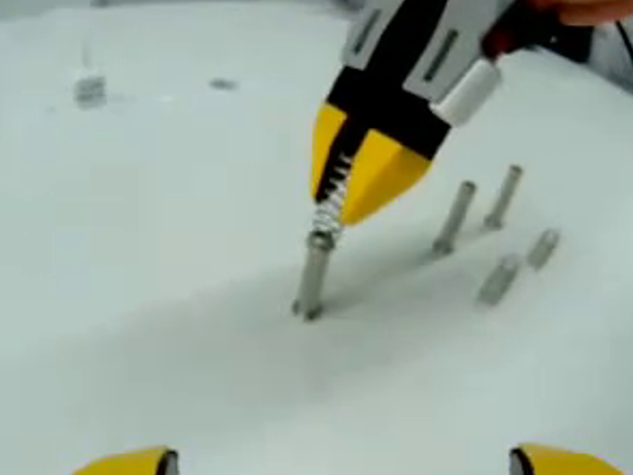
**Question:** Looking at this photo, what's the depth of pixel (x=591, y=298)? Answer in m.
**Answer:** ~0.317 m.

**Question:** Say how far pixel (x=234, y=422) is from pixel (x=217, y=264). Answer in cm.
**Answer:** ~11.0 cm.

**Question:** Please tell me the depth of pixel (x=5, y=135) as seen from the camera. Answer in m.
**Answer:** ~0.358 m.

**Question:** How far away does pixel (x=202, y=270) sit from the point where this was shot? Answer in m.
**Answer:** ~0.273 m.

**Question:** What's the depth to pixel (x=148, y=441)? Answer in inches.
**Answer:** ~7.1 in.

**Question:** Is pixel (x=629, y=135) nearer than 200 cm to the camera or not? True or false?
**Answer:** True.

